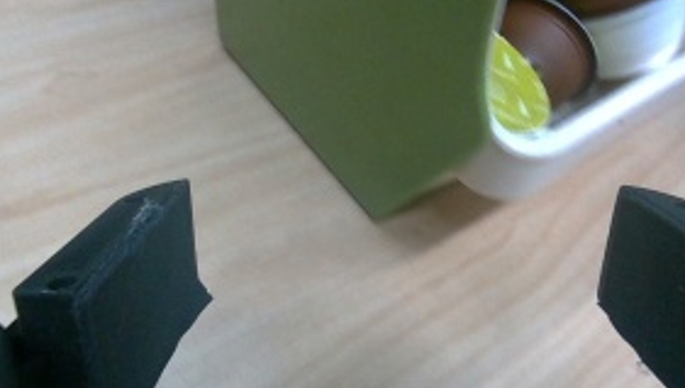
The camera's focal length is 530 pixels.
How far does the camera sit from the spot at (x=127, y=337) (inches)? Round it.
About 3in from the camera.

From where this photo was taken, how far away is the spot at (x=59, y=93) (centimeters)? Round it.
Its depth is about 21cm.

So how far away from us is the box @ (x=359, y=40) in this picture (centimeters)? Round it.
About 15cm.

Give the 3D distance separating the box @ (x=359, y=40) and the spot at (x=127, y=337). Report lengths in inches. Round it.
Close to 4in.

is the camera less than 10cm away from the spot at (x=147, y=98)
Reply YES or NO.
NO

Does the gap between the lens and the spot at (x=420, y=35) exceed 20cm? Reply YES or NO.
NO

